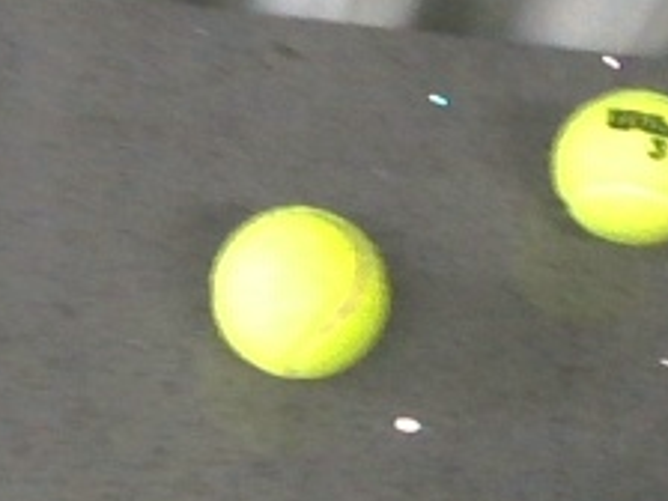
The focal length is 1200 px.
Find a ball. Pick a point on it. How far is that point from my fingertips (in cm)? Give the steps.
Where the fingertips would meet: pixel (293, 427), depth ≈ 10.2 cm
Ball: pixel (299, 278), depth ≈ 43.0 cm
Forward = object depth − fingertip depth = 43.0 − 10.2 = 32.8 cm
Right of the fingertips ≈ 3.1 cm
Down from the fingertips ≈ 1.6 cm
Straight-line distance = √(forward² + right² + down²) = √(32.8² + 3.1² + 1.6²) = 33.0 cm
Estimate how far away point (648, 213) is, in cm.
49.8
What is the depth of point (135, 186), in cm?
52.4
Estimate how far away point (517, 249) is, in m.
0.527
